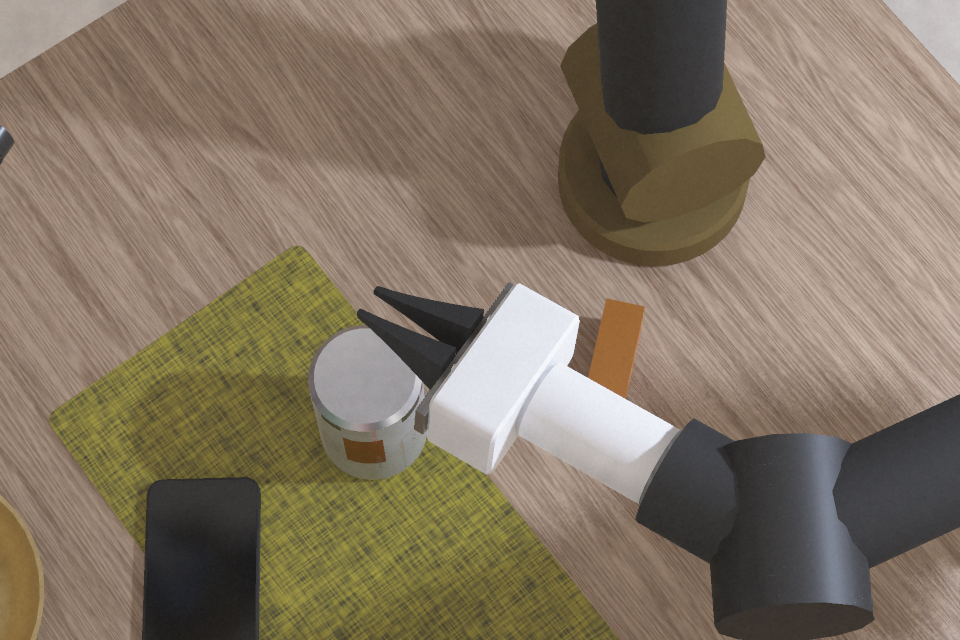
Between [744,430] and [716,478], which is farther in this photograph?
[744,430]

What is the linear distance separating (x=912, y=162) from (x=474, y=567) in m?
0.439

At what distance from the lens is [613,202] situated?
61.16 inches

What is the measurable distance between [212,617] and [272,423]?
0.144 meters

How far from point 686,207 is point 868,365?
17.3cm

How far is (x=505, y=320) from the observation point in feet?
3.704

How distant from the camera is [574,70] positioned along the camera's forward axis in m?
1.486

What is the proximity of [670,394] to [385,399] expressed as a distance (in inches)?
8.89

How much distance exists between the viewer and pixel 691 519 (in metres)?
1.085

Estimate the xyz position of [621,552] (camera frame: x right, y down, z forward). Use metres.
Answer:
(0.096, 0.158, 1.495)

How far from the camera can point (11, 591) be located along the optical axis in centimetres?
147.5

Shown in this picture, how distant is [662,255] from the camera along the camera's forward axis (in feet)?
5.090

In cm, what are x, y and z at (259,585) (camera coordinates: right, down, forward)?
(-14.9, 17.9, 148.6)

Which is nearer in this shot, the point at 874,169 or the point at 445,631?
the point at 445,631

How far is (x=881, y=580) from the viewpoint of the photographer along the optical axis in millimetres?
1485

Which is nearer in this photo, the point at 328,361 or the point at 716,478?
the point at 716,478

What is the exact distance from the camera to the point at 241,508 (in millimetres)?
1501
